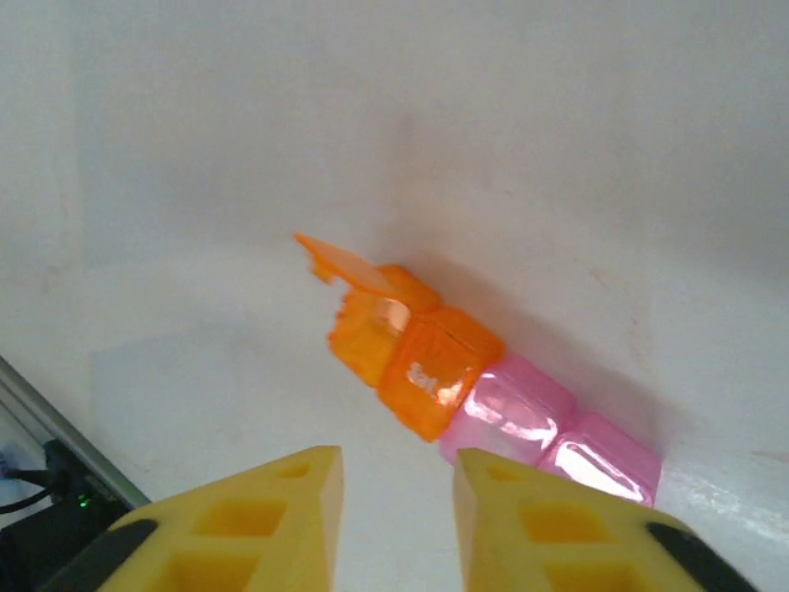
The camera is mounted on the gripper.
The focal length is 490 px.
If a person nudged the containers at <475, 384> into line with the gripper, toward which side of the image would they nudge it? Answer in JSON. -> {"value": "left"}
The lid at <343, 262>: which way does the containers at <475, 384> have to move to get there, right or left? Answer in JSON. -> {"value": "left"}
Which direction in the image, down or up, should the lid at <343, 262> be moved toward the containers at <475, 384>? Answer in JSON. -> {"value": "down"}
